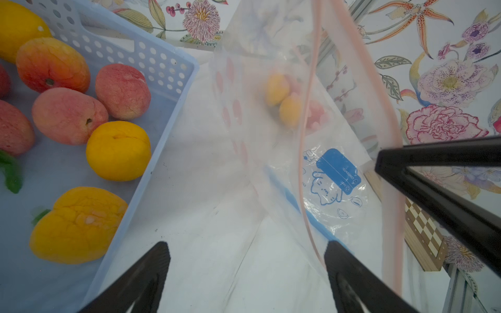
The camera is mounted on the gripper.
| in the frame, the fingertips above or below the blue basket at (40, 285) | above |
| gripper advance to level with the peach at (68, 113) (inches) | 4.6 |
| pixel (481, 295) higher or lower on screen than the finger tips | lower |
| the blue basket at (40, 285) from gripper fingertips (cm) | 20.5 |
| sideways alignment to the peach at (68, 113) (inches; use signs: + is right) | -7.3 |
